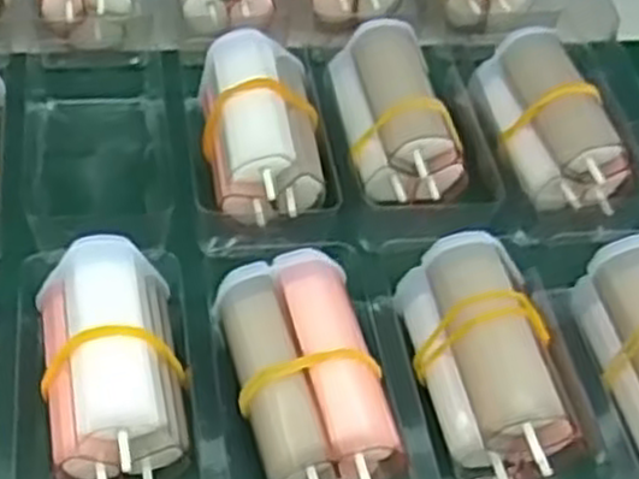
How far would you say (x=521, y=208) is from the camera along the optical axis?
1.029ft

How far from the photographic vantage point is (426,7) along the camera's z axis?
37.8 centimetres

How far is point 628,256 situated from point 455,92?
97mm

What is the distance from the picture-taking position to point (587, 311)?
0.922 feet

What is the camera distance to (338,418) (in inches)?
8.77

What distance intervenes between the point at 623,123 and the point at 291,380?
166 mm

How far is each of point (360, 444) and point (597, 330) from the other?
92 mm

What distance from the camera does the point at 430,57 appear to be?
345 millimetres

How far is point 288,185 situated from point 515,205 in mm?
80

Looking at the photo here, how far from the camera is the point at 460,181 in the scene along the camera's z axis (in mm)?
309

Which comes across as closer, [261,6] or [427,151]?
[427,151]

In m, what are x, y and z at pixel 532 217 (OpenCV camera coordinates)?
(0.069, -0.006, 0.312)

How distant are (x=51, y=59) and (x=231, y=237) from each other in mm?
114

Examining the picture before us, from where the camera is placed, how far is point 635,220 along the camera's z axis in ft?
1.033

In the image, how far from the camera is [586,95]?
0.316 meters

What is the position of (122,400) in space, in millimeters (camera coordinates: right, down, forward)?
(-50, 40, 221)

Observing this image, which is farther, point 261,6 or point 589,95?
point 261,6

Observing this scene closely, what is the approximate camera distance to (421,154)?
0.303 meters

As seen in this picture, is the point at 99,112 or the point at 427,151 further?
the point at 99,112

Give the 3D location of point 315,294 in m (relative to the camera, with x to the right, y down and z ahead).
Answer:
(-0.002, 0.015, 0.248)

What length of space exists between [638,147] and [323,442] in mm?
165
